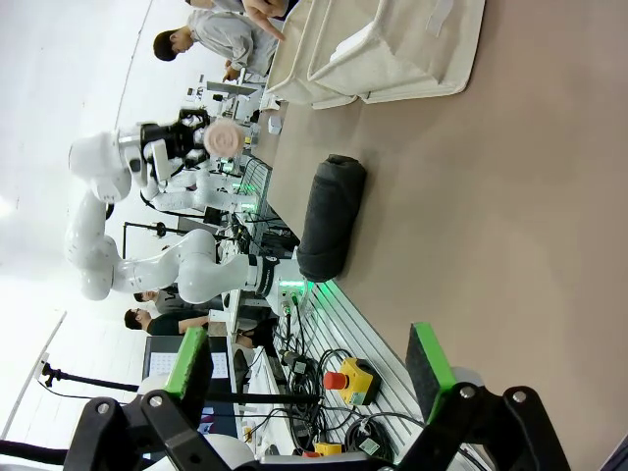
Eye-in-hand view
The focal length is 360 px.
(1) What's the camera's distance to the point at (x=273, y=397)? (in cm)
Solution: 76.5cm.
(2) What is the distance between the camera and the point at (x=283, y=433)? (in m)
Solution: 1.005m.
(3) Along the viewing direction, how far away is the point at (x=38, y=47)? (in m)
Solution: 3.427m.
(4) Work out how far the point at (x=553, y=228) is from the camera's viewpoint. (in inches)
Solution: 9.7in.
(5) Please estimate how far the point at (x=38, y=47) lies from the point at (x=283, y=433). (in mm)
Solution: 5692mm.
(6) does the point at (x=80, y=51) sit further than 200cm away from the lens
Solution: Yes.
